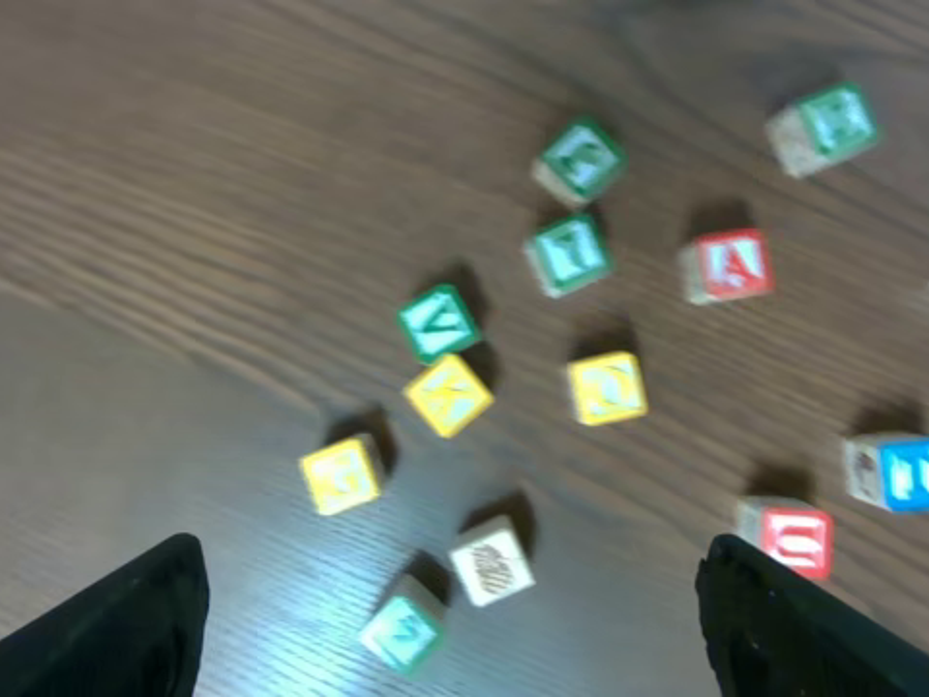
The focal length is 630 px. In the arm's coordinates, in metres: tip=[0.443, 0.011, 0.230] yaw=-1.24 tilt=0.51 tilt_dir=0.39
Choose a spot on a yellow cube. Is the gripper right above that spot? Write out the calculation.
Yellow cube: pixel (449, 397)
Spot straight below the gripper: (461, 438)
Gap right in the picture ≈ -0.005 m
Gap up in the picture ≈ 0.022 m
Picture right, in the arm's axes = (cos(yaw), sin(yaw)) = (cos(-1.24), sin(-1.24)) = (0.325, -0.946)
Picture up, in the arm's axes = (-sin(yaw), cos(yaw)) = (0.946, 0.325)
Move = gap right × picture right + gap up × picture up = -0.005 × (0.325, -0.946) + 0.022 × (0.946, 0.325) = (0.019, 0.012) m
Target = tip + move = (0.443, 0.011) + (0.019, 0.012) = (0.462, 0.023) m
Distance to move = √(0.019² + 0.012²) = 0.022 m
Lined up (within 0.02 m)? 0.022 ≥ 0.02, so no
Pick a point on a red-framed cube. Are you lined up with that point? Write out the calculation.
Red-framed cube: pixel (724, 260)
Spot straight below the gripper: (461, 438)
Gap right in the picture ≈ 0.124 m
Gap up in the picture ≈ 0.087 m
Picture right, in the arm's axes = (cos(yaw), sin(yaw)) = (cos(-1.24), sin(-1.24)) = (0.325, -0.946)
Picture up, in the arm's axes = (-sin(yaw), cos(yaw)) = (0.946, 0.325)
Move = gap right × picture right + gap up × picture up = 0.124 × (0.325, -0.946) + 0.087 × (0.946, 0.325) = (0.123, -0.089) m
Target = tip + move = (0.443, 0.011) + (0.123, -0.089) = (0.566, -0.078) m
Distance to move = √(0.123² + (-0.089)²) = 0.152 m
Lined up (within 0.02 m)? 0.152 ≥ 0.02, so no
